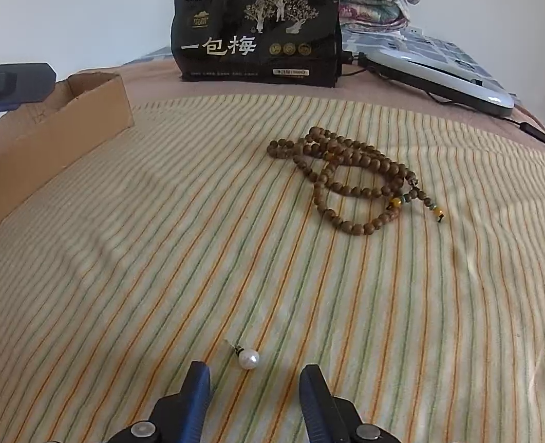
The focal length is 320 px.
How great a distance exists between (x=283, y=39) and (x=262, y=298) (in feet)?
1.160

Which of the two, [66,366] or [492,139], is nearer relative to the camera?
[66,366]

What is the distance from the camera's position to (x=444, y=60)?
73.1 centimetres

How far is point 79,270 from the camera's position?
0.166m

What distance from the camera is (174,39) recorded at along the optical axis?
40.1 cm

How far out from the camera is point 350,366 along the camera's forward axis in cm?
12.1

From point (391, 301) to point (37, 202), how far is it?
29.0cm

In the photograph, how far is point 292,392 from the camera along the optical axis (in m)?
0.114

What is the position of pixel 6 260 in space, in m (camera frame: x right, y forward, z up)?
(-0.204, 0.180, -0.018)

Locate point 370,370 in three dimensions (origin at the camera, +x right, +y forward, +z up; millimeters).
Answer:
(43, 119, -61)

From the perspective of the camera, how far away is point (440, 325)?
132mm

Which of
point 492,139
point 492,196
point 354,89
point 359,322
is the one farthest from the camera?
point 354,89

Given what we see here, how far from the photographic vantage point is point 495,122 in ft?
1.120

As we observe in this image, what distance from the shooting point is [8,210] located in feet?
0.740

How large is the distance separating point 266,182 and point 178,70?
16.52 inches

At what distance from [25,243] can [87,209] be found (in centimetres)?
5.9

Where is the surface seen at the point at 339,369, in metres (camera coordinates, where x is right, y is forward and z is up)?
(0.029, 0.120, -0.061)

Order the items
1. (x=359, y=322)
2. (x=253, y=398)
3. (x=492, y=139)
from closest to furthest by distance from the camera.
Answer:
(x=253, y=398) → (x=359, y=322) → (x=492, y=139)

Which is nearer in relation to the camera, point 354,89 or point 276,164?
point 276,164

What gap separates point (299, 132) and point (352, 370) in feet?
0.678

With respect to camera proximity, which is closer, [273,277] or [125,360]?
[125,360]

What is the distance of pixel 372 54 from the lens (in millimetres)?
430

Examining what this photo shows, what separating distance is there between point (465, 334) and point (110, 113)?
0.354m
